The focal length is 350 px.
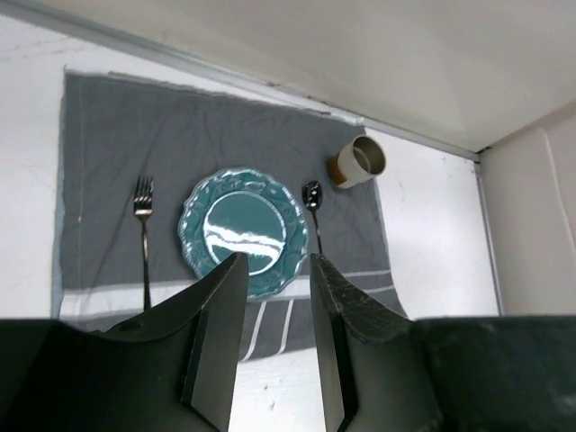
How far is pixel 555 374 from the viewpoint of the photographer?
0.030 metres

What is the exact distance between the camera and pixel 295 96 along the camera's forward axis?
679 mm

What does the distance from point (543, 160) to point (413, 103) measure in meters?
0.350

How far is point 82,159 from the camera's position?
46.7 centimetres

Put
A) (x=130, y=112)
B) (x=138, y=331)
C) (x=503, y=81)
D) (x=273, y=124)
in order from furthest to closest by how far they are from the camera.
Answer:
(x=503, y=81) → (x=273, y=124) → (x=130, y=112) → (x=138, y=331)

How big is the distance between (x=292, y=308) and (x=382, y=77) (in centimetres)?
45.3

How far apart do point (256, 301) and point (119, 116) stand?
0.335 metres

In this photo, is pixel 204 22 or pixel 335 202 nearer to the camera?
pixel 204 22

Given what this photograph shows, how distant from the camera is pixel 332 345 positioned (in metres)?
0.076

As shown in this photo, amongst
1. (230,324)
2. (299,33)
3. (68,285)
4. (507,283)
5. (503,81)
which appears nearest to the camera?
(230,324)

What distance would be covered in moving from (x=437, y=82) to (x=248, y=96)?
0.363 meters

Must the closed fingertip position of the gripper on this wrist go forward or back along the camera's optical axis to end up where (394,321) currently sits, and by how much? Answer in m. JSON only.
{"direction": "back", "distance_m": 0.074}

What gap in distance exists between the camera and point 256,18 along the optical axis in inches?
20.88

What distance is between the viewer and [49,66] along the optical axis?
482mm

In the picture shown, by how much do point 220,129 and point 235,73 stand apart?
0.129m

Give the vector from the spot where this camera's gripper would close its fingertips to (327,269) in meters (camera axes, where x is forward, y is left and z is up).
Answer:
(-0.030, -0.018, 0.000)

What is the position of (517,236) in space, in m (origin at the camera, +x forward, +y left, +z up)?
(0.824, -0.537, -0.036)

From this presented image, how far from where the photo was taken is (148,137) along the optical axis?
514mm

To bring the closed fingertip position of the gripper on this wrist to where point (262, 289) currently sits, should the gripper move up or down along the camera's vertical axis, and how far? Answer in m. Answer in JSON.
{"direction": "down", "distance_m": 0.085}

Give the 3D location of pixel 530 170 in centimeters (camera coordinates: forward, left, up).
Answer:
(82.3, -56.7, 11.9)

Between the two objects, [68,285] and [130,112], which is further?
[130,112]

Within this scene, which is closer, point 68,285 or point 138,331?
point 138,331

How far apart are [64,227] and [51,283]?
7.1 cm

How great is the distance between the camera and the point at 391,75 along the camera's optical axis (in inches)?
25.60

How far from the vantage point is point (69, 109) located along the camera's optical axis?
1.568 ft

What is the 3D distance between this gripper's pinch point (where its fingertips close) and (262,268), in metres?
0.397

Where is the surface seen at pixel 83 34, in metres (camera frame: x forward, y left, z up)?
(0.515, 0.306, 0.276)
